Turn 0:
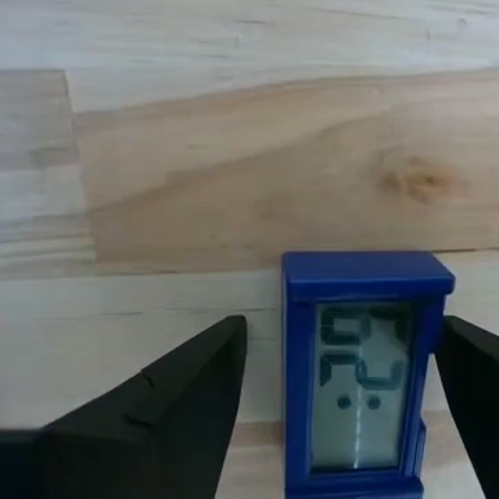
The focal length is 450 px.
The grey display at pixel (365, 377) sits 0.6 inches from the gripper's fingertips.
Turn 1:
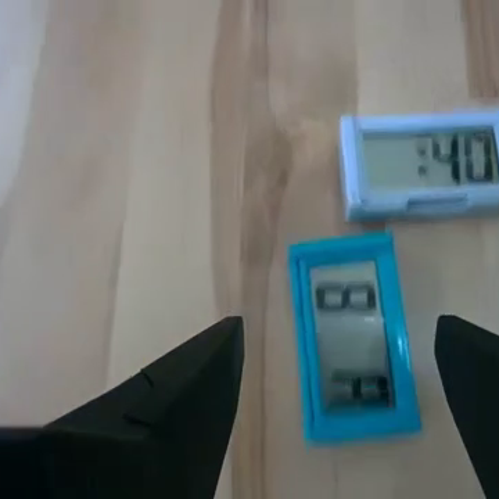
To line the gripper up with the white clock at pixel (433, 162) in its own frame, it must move 1.3 inches up.
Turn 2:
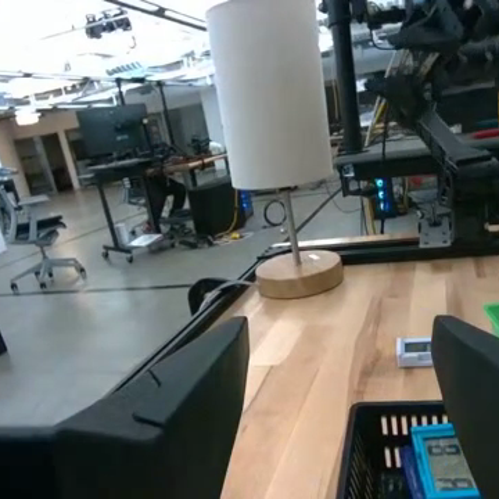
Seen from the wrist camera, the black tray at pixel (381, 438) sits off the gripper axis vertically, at 6.7 inches down.
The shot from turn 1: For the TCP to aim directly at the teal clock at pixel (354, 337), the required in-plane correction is 0.2 inches right and 0.6 inches down.
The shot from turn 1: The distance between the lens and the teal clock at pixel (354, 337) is 5.5 inches.
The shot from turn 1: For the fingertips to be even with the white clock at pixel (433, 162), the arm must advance 2.3 inches.
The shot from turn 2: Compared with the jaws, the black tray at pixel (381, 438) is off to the right.
